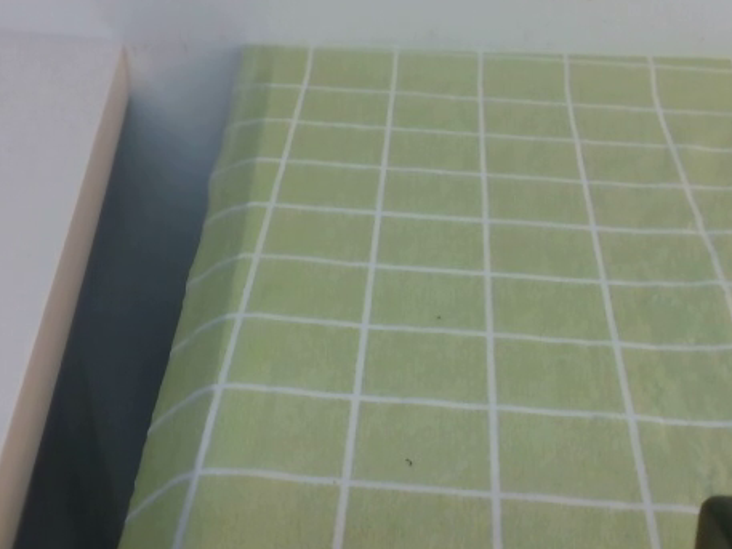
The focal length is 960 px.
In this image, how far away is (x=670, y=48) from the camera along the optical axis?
592 mm

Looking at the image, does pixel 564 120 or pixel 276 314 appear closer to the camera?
pixel 276 314

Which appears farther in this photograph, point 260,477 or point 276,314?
point 276,314

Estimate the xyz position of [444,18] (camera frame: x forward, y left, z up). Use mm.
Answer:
(579, -46, 151)

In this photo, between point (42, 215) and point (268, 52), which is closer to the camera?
point (42, 215)

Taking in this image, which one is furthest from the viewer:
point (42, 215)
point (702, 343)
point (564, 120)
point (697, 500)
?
point (564, 120)

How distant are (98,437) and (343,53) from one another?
34.4 centimetres

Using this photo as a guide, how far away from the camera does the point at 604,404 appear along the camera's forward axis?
1.138 ft

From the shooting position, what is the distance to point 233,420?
1.106ft

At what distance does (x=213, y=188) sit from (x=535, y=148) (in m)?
0.164

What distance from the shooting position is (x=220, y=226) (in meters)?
0.444

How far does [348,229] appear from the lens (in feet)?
1.421

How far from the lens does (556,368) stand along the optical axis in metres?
0.361

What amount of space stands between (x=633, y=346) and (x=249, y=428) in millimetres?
151

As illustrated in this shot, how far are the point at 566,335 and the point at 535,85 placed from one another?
222 mm

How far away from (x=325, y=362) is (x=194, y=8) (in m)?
0.294

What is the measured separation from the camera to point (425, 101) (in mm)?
536

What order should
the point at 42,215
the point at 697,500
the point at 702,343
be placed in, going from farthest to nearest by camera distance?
1. the point at 42,215
2. the point at 702,343
3. the point at 697,500

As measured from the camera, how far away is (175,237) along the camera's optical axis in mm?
667

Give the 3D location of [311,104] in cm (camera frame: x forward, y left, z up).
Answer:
(52.8, 2.9, 9.1)

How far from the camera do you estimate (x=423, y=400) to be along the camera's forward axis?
0.346 metres

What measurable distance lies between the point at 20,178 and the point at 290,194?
0.422 ft

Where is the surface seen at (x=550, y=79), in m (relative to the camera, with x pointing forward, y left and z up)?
(0.564, -0.106, 0.113)
